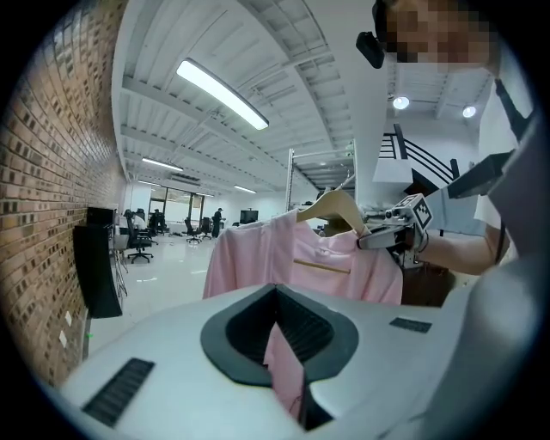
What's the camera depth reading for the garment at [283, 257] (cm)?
about 23.9 cm
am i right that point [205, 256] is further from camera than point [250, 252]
yes
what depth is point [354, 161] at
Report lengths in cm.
about 105.7 cm
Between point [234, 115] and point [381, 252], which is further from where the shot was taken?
point [234, 115]
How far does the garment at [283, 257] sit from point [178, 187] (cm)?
about 707.5 cm
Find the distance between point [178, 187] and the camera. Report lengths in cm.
about 532.7 cm
